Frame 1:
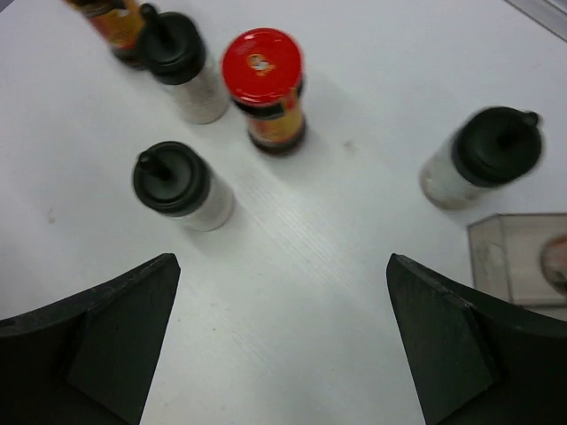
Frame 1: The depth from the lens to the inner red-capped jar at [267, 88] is 0.265 m.
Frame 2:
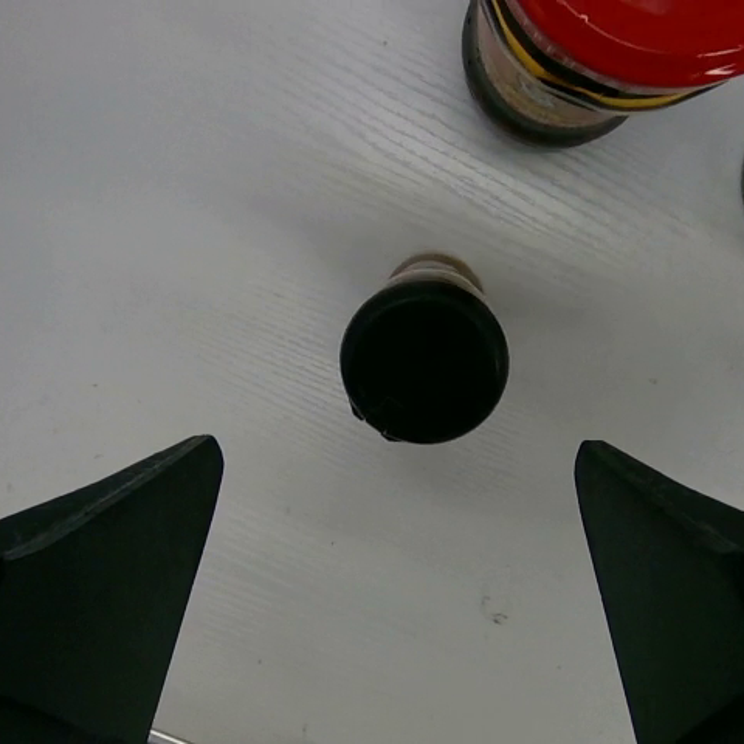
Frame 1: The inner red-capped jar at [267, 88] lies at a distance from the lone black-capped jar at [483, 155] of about 0.174 m.
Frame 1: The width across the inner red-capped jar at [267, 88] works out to 0.059 m.
